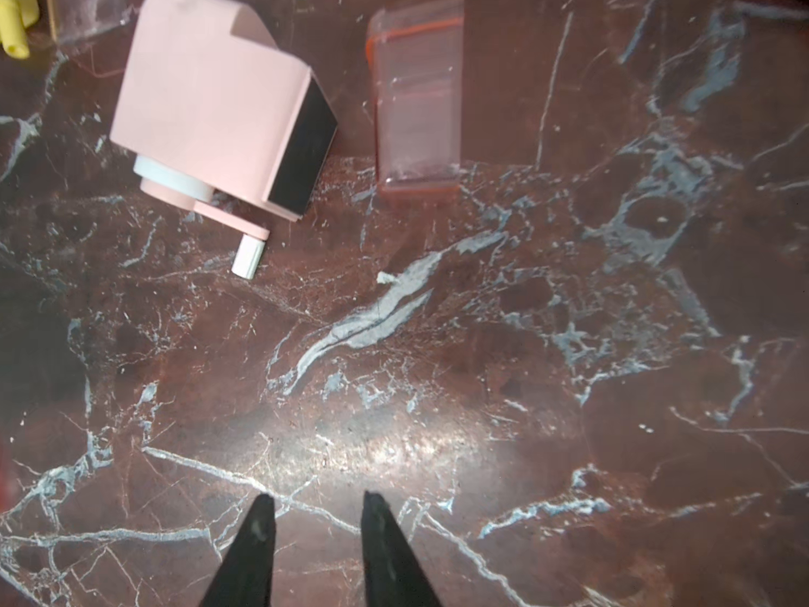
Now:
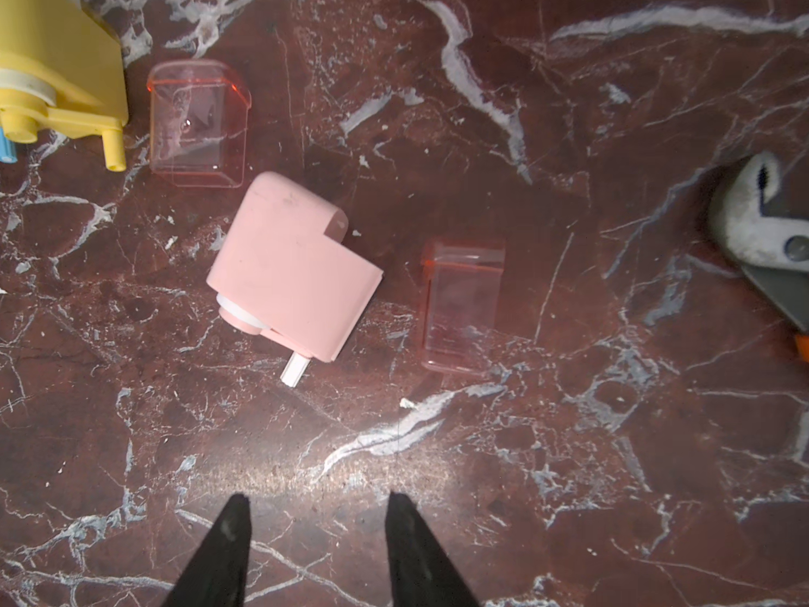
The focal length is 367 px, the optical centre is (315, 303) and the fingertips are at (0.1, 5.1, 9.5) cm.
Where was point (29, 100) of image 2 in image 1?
out of view
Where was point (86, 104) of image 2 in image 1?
out of view
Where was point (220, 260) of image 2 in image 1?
[120, 106]
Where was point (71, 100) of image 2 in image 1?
out of view
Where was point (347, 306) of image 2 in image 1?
[272, 116]
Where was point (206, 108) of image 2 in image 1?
out of view
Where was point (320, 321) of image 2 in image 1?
[243, 150]
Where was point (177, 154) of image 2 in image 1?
[92, 34]
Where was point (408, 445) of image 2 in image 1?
[393, 328]
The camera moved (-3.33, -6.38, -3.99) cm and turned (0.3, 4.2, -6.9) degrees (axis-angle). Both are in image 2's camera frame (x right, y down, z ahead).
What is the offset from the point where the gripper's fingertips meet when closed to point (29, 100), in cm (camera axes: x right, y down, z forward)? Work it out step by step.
Same point in image 1: out of view, so can't triangulate
Depth by eye ≈ 18.4 cm
Right of the camera ≈ -14.4 cm
Down from the camera ≈ -9.5 cm
Offset = (right, down, depth) − fingertips = (-14.4, -9.5, 18.4) − (0.1, 5.1, 9.5) = (-14.5, -14.6, 8.9) cm
If I closed now, would that point be between the fingertips? no
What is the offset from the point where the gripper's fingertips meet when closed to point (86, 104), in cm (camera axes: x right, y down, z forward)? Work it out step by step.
Same point in image 1: out of view, so can't triangulate
Depth by eye ≈ 21.2 cm
Right of the camera ≈ -13.3 cm
Down from the camera ≈ -10.7 cm
Offset = (right, down, depth) − fingertips = (-13.3, -10.7, 21.2) − (0.1, 5.1, 9.5) = (-13.4, -15.8, 11.7) cm
If I closed now, would that point be between the fingertips? no
